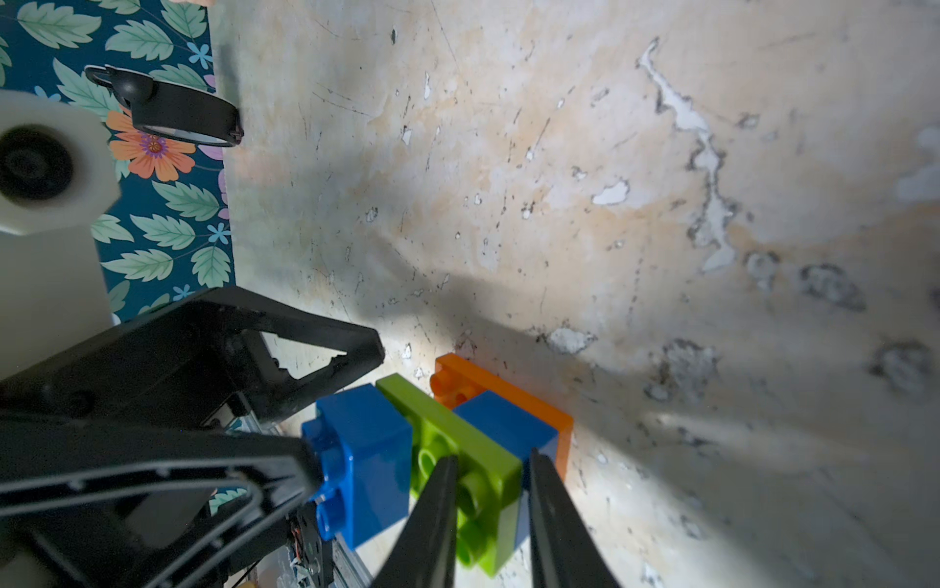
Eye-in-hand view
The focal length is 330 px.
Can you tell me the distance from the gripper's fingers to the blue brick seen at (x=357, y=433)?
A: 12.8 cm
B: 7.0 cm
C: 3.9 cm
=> C
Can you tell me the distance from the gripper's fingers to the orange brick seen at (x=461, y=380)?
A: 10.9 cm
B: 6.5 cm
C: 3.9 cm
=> C
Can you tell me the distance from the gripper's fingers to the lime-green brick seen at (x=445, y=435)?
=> 1.6 cm
